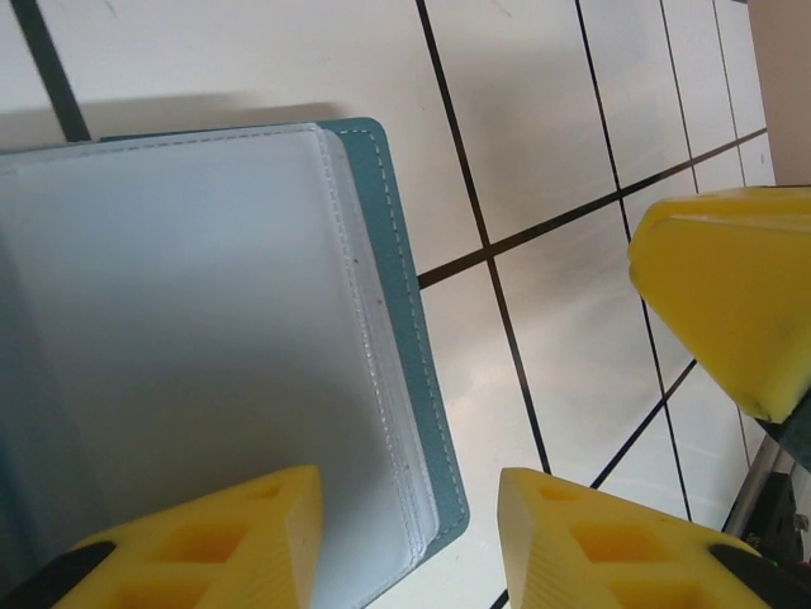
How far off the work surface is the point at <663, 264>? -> Its height is 6.0 centimeters.
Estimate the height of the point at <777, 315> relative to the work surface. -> Its height is 7.9 centimeters.
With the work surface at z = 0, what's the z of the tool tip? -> The tips are 2.8 centimeters up.
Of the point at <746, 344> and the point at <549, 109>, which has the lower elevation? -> The point at <549, 109> is lower.
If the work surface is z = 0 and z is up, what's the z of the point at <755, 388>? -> Its height is 7.5 centimeters.
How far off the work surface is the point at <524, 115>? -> It's 0.0 centimeters up.
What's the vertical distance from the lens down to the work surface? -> The camera is at 9.9 centimeters.
